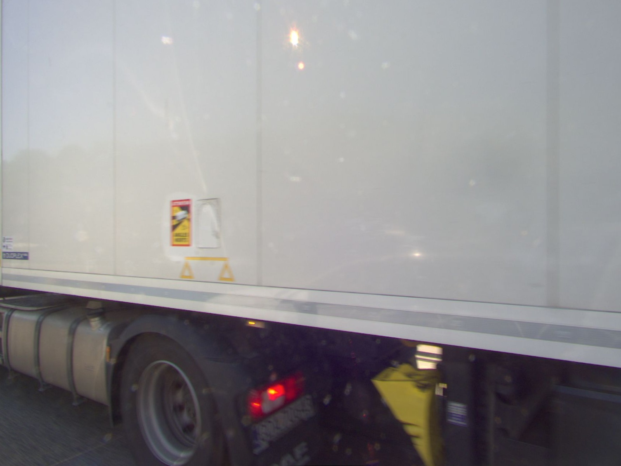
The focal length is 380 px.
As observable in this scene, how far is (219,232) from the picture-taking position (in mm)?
1961

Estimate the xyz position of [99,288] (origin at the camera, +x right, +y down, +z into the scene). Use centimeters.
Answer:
(-130, 33, 242)

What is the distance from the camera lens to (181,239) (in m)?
2.13

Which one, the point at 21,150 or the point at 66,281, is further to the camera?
the point at 21,150

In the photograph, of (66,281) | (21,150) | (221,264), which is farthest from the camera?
(21,150)

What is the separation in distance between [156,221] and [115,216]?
0.40 meters

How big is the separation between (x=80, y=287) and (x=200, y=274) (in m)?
1.09

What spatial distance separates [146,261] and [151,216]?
0.82 ft

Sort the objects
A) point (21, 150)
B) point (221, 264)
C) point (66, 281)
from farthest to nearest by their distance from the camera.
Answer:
point (21, 150) → point (66, 281) → point (221, 264)

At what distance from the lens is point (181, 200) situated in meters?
2.12

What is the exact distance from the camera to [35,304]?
348cm

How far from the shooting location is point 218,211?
1954 mm

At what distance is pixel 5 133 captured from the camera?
11.8 ft

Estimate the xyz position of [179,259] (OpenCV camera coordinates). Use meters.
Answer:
(-0.72, 0.14, 2.12)

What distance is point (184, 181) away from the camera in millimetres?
2125

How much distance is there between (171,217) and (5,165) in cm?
247

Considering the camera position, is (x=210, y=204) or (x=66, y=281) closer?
(x=210, y=204)

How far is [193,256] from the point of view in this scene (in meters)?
2.05

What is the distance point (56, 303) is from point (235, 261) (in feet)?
8.43

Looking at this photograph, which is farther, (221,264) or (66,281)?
(66,281)

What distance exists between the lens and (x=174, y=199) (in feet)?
7.07

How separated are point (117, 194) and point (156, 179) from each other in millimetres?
390

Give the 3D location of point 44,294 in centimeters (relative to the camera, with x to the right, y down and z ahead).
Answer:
(-220, 49, 327)
